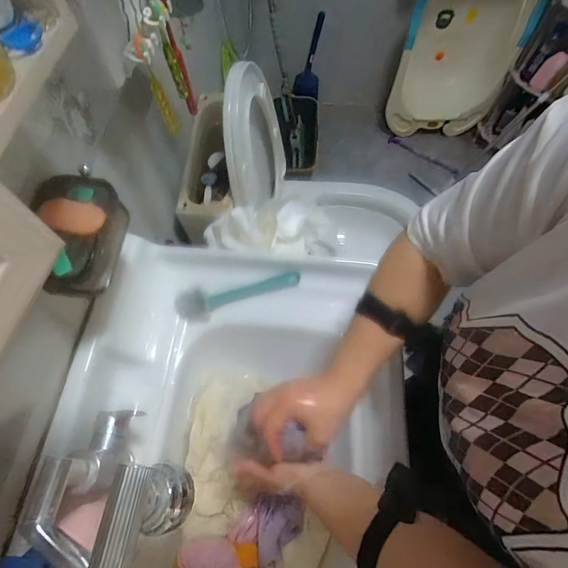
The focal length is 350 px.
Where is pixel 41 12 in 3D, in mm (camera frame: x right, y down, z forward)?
(-190, -212, 272)

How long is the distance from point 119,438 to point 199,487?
0.159 m

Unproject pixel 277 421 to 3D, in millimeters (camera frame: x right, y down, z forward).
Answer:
(-7, 152, 383)

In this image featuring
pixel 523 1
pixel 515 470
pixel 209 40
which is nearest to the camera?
pixel 515 470

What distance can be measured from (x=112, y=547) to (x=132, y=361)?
351 mm

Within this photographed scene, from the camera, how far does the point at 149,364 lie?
0.563 meters

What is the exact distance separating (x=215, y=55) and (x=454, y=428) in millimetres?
1324

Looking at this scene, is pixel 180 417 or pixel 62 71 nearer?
pixel 62 71

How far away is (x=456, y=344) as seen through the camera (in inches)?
12.68

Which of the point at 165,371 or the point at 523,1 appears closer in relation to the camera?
the point at 165,371

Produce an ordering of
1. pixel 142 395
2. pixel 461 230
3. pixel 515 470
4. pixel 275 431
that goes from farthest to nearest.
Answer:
pixel 142 395
pixel 275 431
pixel 461 230
pixel 515 470

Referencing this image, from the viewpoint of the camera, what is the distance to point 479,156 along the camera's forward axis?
1.608m

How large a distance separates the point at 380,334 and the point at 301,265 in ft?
0.794

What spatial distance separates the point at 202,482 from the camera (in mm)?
534

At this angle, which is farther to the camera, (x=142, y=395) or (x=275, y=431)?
(x=142, y=395)

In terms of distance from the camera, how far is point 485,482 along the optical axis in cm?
27.0

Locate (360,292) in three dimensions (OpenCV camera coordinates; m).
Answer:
(0.133, 0.016, 0.601)

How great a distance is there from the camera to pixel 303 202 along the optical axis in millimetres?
1168

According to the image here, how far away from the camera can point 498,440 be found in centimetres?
26.7

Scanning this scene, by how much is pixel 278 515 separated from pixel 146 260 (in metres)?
0.443

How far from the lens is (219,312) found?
591 millimetres

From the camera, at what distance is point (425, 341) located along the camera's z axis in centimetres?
47.9

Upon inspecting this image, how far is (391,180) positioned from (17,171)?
5.299ft
